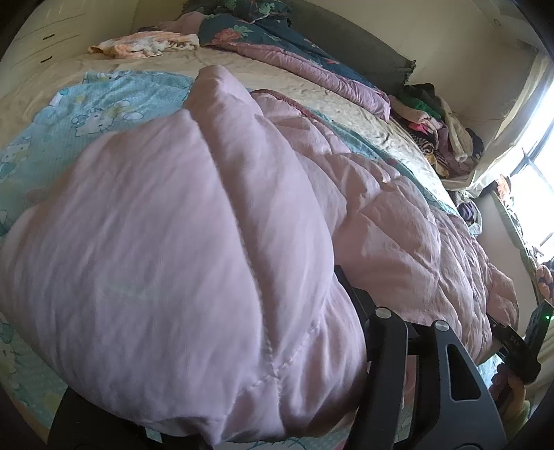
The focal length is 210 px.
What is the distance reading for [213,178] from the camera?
0.07 m

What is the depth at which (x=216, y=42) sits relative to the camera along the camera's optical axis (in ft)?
2.62

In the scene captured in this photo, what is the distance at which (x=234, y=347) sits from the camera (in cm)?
4.6

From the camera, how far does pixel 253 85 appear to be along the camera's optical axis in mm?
540

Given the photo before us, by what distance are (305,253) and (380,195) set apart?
110mm

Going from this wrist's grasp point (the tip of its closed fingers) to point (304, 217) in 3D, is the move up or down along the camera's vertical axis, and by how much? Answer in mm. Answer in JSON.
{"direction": "up", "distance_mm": 36}

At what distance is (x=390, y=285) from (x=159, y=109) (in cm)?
38.8

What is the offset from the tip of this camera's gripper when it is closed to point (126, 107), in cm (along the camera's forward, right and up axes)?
(12.7, -25.4, 22.6)

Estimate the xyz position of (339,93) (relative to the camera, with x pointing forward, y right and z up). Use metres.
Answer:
(1.001, 0.347, 0.700)

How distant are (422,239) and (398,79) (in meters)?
2.14

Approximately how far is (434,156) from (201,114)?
1927 millimetres

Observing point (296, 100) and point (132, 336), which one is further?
point (296, 100)

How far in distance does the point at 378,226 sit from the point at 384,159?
0.48 metres

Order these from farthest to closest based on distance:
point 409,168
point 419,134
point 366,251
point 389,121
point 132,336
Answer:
point 419,134
point 389,121
point 409,168
point 366,251
point 132,336

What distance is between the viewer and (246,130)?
80 millimetres

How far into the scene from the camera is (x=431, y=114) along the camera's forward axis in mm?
1248

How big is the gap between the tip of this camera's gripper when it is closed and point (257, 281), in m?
0.07

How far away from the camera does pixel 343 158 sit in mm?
168

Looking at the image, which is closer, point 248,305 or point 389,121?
point 248,305

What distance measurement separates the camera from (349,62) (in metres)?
1.39

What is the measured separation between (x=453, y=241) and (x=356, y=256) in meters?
0.13

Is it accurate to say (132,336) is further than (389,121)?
No

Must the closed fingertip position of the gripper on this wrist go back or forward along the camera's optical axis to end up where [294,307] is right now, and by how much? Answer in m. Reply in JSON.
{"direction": "back", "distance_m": 0.071}

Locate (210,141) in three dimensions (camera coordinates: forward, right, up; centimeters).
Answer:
(7.5, -2.5, 3.0)

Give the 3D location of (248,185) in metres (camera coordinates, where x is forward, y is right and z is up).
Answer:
(0.069, -0.009, 0.011)

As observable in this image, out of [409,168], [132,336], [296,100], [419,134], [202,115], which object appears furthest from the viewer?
[419,134]

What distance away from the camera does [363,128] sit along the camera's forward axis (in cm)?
70.5
